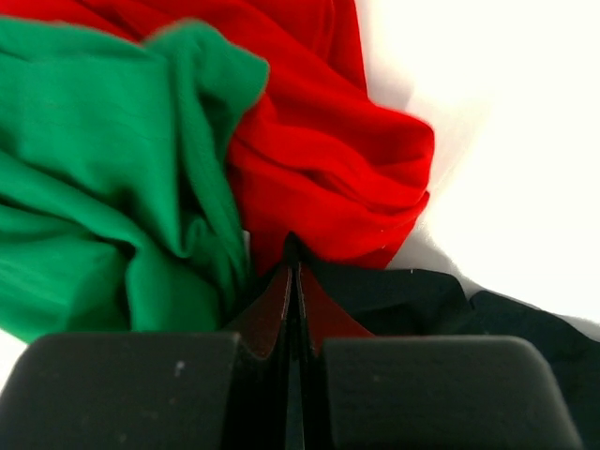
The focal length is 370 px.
How far is the red t-shirt @ [327, 159] from where the picture was taken?
around 132 millimeters

How far is the black t-shirt @ [422, 295] from where the picture was taken?
around 188 millimeters

How far is point [165, 299] from where the picture was taken?
around 129 millimeters

How far is the green t-shirt @ [94, 187] from where the picture was taken?
around 140 millimeters

How far is point [177, 298] from where the picture was taken?
around 136 millimeters

